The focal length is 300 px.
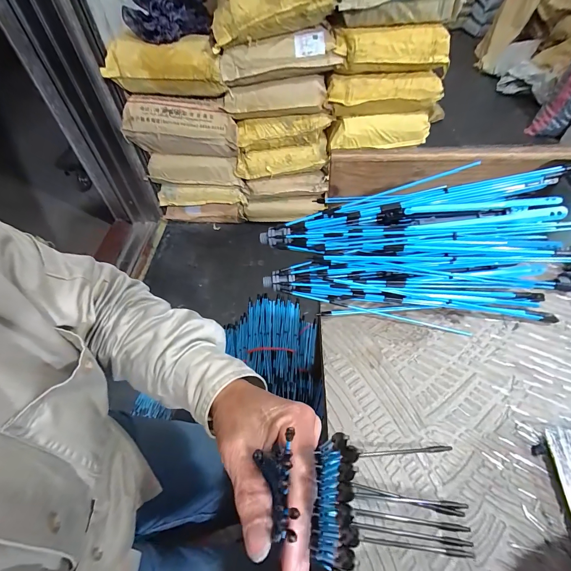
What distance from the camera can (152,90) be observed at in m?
1.114

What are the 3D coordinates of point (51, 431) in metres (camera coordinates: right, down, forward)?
(-0.163, 0.102, 0.211)

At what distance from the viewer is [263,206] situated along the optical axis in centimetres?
147.7

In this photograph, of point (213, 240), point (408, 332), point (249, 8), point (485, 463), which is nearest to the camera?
point (485, 463)

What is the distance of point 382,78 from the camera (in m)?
1.122

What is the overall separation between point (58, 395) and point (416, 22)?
1386 mm

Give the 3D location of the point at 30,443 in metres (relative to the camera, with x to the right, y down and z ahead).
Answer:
(-0.166, 0.103, 0.197)

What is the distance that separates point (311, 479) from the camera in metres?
0.182

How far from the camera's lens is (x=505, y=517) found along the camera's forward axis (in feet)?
0.767

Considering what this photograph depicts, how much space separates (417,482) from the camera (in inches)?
9.80

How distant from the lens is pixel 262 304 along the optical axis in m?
0.823

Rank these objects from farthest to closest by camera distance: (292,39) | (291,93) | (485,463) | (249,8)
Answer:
(291,93), (292,39), (249,8), (485,463)

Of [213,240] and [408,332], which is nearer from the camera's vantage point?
[408,332]

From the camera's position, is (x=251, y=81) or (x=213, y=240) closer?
(x=251, y=81)

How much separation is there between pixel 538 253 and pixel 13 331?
46.0 centimetres

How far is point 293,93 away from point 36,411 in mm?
1234

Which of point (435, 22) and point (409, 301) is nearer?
point (409, 301)

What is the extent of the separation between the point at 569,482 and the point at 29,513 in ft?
1.263

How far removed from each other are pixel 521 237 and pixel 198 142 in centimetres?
125.7

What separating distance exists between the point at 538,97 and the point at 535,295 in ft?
8.516

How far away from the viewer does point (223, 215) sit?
59.39 inches

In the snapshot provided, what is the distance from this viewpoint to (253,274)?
1345 millimetres

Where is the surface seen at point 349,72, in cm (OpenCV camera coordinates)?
(23.2, -76.7, 108.9)
